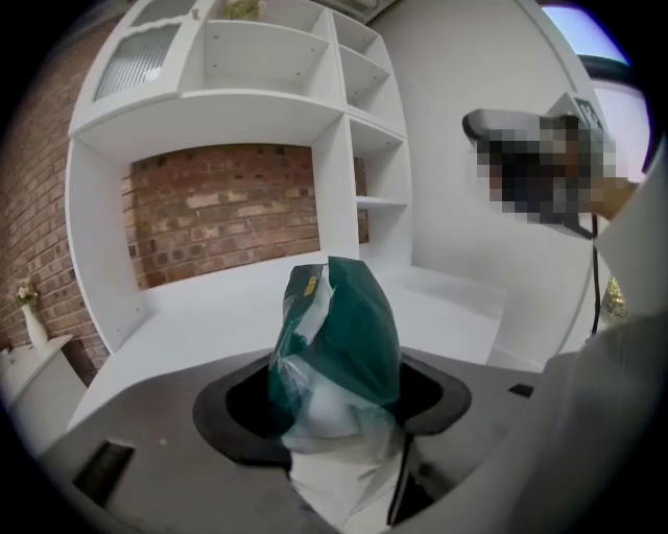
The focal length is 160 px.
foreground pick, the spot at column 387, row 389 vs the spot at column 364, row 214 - The spot at column 387, row 389.
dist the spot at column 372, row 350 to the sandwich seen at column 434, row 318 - Not in this picture.
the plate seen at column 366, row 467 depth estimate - No plate in view.
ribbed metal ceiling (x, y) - No ribbed metal ceiling visible.
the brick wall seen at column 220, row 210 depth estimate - 19.4 inches.
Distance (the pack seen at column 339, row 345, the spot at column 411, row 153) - 40.7 inches.
